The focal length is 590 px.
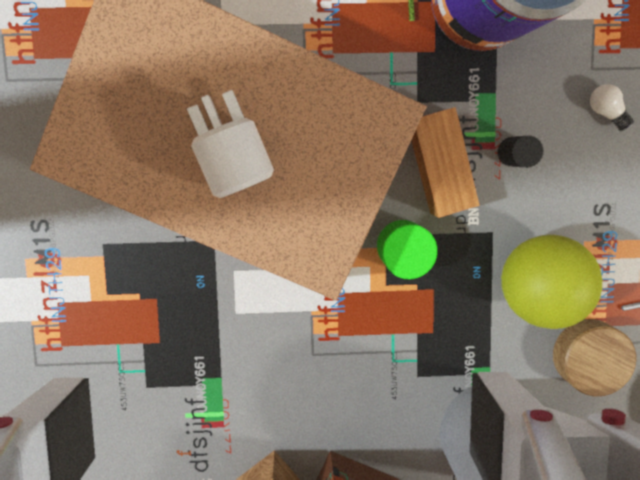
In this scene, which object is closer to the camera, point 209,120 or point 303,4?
point 209,120

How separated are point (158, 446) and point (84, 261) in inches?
6.09

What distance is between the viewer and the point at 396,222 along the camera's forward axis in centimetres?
42.9

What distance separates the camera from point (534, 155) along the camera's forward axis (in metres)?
0.40

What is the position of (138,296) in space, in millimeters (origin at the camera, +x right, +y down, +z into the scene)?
(-136, 42, 438)

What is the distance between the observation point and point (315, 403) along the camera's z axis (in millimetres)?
457

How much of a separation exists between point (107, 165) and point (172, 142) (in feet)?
0.14

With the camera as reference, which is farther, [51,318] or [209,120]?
[51,318]

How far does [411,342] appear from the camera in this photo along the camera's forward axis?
0.45 meters

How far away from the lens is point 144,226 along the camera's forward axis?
1.412 feet

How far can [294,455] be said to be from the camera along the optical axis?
18.21 inches

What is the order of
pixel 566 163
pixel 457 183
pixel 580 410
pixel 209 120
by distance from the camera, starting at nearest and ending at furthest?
1. pixel 209 120
2. pixel 457 183
3. pixel 566 163
4. pixel 580 410

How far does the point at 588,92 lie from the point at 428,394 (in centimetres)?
25.7

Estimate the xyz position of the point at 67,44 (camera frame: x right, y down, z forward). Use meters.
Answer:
(-0.176, -0.137, 0.409)

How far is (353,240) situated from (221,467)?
8.83 inches

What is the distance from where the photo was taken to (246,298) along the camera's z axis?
44.2 cm

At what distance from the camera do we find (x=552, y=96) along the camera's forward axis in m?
0.43
